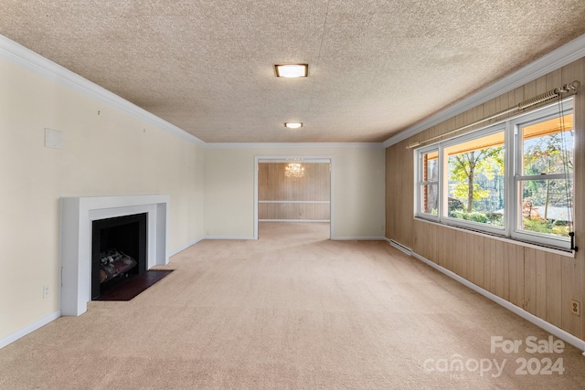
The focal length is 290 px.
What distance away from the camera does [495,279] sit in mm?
3059

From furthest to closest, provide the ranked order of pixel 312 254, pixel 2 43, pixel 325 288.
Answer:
pixel 312 254 → pixel 325 288 → pixel 2 43

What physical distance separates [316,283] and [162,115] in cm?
330

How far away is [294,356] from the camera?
2.06 m

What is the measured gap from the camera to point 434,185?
15.2 feet

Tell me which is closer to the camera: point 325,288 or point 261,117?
point 325,288

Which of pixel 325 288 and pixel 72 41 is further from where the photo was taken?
pixel 325 288

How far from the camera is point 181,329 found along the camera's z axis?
2453 mm

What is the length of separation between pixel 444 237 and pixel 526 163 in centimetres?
161

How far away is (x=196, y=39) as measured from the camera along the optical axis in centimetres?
213

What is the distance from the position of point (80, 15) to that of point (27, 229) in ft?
5.68

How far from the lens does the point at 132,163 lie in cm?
388

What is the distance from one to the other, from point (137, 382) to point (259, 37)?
8.03 feet

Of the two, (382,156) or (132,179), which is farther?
(382,156)

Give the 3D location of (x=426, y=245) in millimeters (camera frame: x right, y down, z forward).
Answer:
(2203, 827, 4730)

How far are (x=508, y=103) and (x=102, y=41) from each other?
3.70 m

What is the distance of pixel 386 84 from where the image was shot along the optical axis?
3041 millimetres

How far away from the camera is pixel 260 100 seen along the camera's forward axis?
3574 millimetres

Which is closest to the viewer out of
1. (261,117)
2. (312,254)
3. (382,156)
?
(261,117)

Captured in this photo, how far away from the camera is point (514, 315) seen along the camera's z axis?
8.95 ft

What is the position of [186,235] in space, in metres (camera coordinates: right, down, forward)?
(-2.14, 0.82, 5.83)

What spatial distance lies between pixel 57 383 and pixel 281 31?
2.71 metres

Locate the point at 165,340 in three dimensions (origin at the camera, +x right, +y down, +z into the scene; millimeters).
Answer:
(-1002, 1150, 2275)
